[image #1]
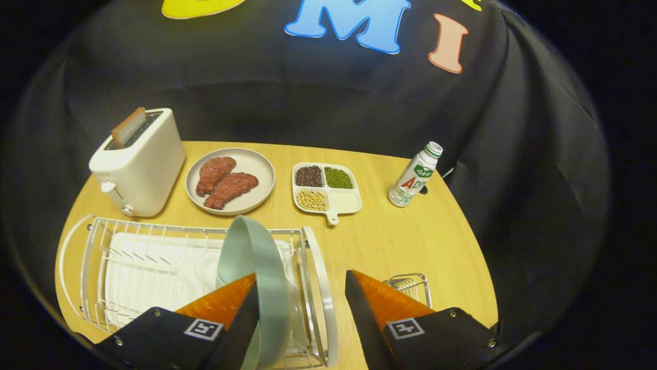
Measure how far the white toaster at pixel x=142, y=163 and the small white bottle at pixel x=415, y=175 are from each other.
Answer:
0.532 meters
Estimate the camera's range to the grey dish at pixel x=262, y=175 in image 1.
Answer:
0.454 meters
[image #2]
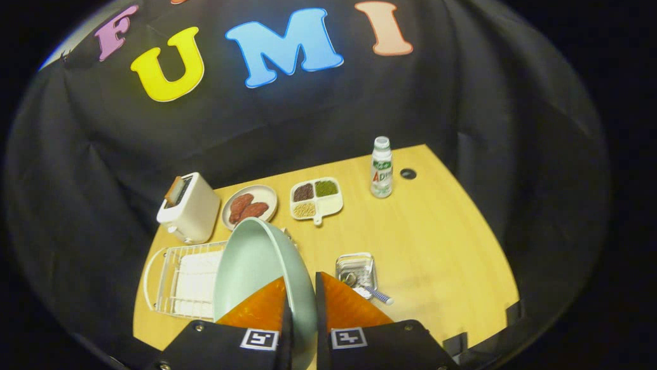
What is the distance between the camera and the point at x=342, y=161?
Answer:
0.740 meters
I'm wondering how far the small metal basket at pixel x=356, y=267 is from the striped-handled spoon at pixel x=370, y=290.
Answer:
0.066 meters
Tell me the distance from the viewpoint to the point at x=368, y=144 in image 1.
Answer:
0.726 meters
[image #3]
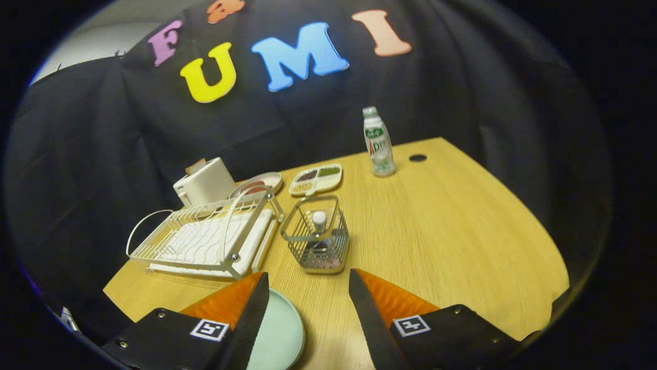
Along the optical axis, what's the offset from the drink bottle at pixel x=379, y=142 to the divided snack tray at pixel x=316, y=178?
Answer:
0.141 meters
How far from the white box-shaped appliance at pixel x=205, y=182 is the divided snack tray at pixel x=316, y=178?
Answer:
0.368 meters
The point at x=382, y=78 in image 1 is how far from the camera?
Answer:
0.536 meters
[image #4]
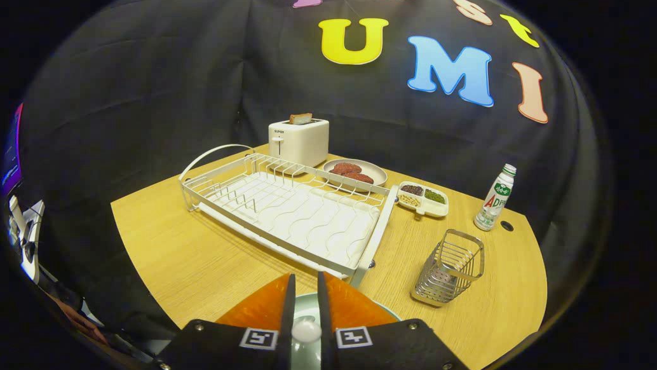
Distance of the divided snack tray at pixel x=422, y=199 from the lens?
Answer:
0.509 meters
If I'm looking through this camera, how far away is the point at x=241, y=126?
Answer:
1.016 meters
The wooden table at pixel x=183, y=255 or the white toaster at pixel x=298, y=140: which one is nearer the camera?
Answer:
The wooden table
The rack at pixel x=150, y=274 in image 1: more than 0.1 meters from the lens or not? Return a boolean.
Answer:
True
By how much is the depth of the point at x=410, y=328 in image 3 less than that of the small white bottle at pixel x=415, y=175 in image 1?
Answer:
0.358 meters
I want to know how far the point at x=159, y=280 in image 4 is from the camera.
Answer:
0.219 meters
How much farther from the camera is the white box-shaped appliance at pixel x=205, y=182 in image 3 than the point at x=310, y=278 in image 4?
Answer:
0.323 meters
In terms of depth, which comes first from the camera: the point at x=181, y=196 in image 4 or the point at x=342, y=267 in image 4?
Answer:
The point at x=342, y=267 in image 4
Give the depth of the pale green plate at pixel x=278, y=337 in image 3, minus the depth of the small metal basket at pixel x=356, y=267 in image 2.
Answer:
-0.213 meters
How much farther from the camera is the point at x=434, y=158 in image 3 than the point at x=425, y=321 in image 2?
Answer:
0.244 meters
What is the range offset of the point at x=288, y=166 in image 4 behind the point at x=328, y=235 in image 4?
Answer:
0.195 meters
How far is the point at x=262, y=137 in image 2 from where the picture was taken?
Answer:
0.720 meters
